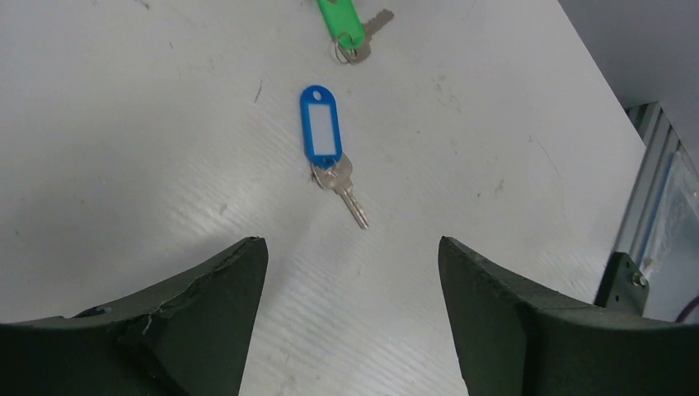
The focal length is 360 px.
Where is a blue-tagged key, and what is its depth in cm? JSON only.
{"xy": [319, 107], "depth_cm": 20.4}
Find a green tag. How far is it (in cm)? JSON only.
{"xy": [343, 22], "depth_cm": 21.5}
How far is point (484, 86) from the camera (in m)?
0.280
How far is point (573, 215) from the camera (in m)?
0.326
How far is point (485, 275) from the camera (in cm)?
9.9
